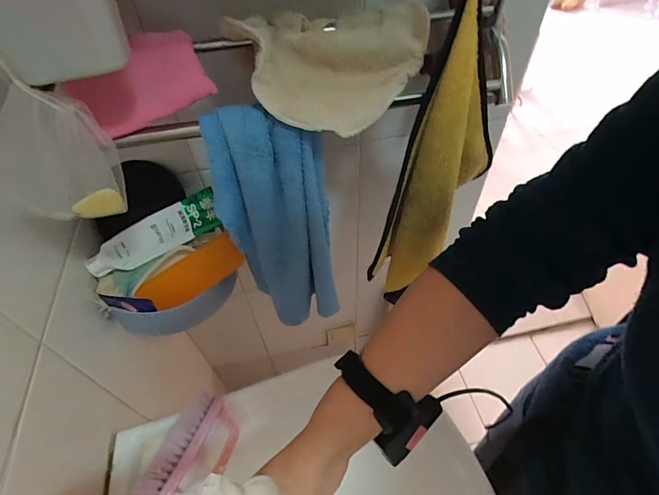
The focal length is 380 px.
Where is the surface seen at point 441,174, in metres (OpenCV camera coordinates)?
(0.133, -0.086, 0.447)

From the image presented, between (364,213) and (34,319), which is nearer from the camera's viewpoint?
(34,319)

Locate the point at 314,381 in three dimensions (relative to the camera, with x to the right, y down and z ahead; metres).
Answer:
(-0.021, 0.183, 0.516)

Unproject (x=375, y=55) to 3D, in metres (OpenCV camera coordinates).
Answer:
(0.047, -0.196, 0.387)

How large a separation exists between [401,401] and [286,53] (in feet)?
1.11

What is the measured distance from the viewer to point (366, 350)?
1.064 feet

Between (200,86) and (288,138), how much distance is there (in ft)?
0.31

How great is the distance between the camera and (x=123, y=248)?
508mm

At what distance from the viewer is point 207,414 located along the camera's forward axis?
1.521 ft

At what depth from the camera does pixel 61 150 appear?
0.31 meters

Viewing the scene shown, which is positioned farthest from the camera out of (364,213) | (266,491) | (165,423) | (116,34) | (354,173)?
(364,213)

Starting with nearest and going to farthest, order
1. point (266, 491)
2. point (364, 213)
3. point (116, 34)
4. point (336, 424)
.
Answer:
1. point (266, 491)
2. point (116, 34)
3. point (336, 424)
4. point (364, 213)

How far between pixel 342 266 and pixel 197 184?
360mm

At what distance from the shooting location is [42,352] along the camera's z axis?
15.50 inches

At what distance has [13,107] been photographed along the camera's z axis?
277mm

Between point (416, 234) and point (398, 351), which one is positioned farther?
point (416, 234)

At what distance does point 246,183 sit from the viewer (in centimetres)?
40.6

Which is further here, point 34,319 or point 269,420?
point 269,420

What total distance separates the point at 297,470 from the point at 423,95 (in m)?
0.38

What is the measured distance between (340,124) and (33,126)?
0.25m

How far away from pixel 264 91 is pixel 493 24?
0.27 m

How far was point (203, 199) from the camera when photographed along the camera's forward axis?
0.53 m

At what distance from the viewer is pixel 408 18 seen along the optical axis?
0.39 metres
